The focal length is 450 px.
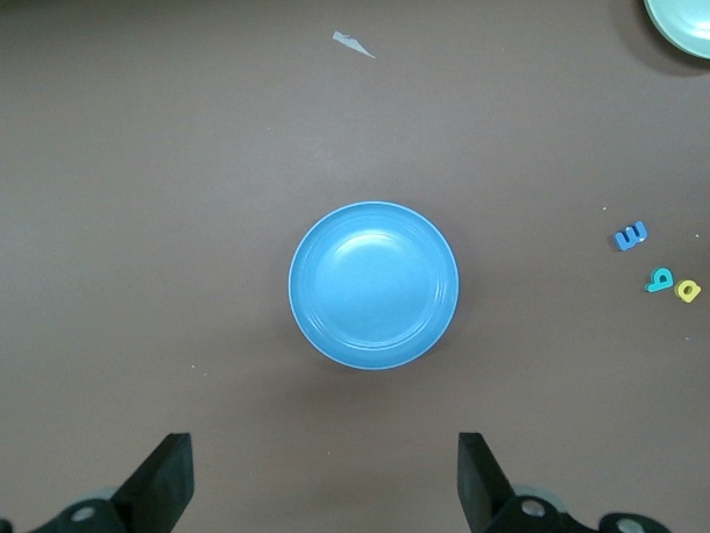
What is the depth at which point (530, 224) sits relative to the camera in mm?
544

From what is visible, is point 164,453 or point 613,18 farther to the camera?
point 613,18

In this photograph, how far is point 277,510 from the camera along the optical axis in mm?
574

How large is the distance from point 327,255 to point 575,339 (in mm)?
325

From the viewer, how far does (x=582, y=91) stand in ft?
1.736

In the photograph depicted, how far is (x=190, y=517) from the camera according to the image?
57.3cm

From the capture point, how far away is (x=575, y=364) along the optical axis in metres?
0.561

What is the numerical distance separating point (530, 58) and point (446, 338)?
1.129ft

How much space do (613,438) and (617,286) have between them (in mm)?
196

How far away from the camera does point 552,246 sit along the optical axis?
0.547m

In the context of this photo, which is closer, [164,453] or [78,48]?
[164,453]

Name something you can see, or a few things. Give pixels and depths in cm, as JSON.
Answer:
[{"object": "blue plate", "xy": [374, 285], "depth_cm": 54.3}]

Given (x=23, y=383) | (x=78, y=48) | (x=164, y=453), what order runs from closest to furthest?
(x=164, y=453) → (x=78, y=48) → (x=23, y=383)

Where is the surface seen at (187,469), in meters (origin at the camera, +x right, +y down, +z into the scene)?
(-0.056, 0.068, 0.148)

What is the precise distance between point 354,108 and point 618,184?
0.330m

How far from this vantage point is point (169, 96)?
1.719ft

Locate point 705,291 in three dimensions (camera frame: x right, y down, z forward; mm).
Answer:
(436, 31, 554)

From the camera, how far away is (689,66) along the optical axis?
0.528 meters
